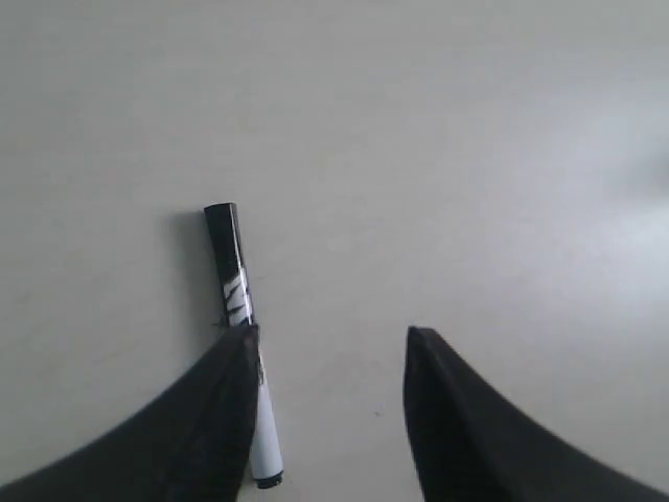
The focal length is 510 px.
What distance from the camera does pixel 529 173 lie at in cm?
36.5

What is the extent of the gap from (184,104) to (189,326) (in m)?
0.118

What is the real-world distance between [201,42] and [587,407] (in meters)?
0.337

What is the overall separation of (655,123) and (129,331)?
42.6cm

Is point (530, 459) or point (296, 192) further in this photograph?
point (296, 192)

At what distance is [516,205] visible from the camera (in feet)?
1.165

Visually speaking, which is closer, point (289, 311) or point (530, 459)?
point (530, 459)

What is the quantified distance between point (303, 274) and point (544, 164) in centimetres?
20.1

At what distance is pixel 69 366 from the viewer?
0.239 metres

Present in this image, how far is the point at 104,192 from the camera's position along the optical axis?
0.841ft

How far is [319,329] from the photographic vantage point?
0.286 metres

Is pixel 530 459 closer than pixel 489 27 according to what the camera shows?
Yes

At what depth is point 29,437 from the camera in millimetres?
229

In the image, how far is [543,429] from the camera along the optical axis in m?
0.078

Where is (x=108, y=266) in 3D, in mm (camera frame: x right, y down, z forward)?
(-109, 19, 252)

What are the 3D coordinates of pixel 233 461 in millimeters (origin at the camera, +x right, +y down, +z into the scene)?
(-18, 43, 95)

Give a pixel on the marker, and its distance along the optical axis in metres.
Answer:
[237,303], 0.258 metres

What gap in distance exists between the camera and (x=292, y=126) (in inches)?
11.85
